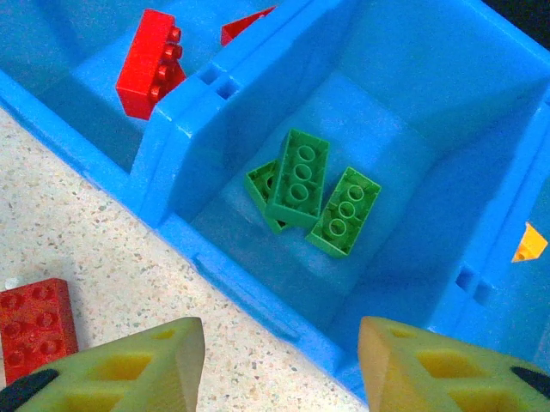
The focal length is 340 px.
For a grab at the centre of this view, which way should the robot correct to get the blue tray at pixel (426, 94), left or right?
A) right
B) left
A)
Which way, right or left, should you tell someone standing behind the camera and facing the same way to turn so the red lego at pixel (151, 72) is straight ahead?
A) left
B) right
A)
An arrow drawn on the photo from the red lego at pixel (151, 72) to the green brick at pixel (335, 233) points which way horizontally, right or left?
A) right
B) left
A)
